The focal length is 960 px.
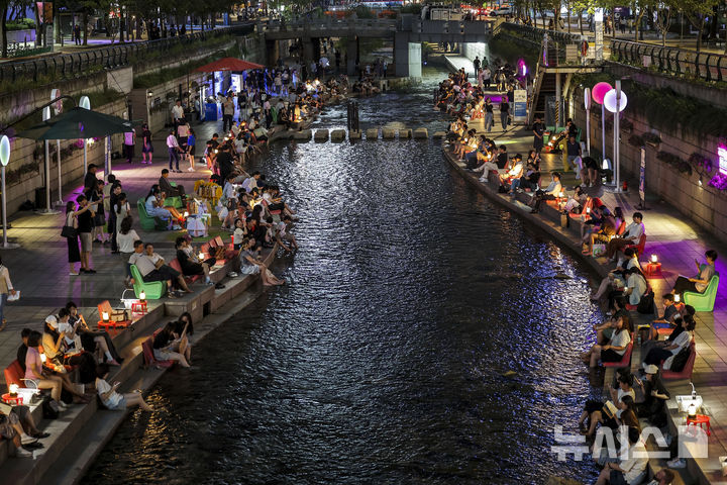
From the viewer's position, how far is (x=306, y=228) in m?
27.7

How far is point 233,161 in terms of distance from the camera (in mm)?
35656

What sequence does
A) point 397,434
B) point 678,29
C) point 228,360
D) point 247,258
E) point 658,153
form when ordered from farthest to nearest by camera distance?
point 678,29, point 658,153, point 247,258, point 228,360, point 397,434

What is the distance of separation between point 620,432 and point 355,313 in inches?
321

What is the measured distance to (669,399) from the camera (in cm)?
1423

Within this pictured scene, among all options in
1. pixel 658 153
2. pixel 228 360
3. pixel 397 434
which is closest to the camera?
pixel 397 434

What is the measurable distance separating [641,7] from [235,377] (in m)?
40.2

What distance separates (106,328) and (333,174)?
19666 millimetres

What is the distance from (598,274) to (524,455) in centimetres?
951

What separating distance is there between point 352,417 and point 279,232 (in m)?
10.8

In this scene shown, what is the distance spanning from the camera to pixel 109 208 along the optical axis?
2427cm

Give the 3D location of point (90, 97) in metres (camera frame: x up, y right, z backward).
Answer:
(5.32, -10.03, -35.12)

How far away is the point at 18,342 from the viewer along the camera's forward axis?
16.8 meters

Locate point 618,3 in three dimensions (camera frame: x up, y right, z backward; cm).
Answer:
(1371, 1464, -5491)

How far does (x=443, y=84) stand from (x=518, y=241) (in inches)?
1410

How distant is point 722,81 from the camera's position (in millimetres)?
26250

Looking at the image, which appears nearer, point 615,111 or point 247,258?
point 247,258

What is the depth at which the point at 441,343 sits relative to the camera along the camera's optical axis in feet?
61.4

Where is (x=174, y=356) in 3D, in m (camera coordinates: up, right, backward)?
(-2.04, -3.41, -17.20)

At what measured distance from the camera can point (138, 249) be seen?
19.3 meters

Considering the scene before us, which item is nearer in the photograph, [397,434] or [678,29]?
[397,434]

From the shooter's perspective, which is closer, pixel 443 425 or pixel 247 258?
pixel 443 425

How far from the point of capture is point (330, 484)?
1335 cm
